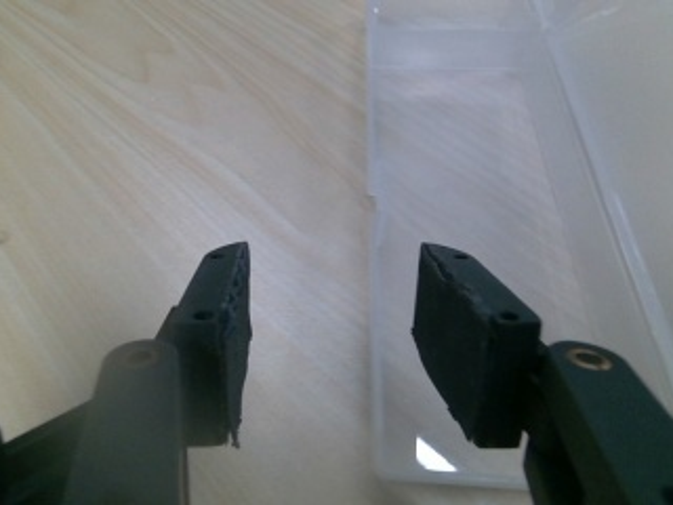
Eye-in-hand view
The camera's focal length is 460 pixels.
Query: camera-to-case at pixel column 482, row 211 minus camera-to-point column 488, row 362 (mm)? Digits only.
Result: 94
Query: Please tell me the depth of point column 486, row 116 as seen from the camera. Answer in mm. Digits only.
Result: 194
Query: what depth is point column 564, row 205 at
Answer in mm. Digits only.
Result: 172
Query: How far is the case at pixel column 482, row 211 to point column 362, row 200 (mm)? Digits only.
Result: 43
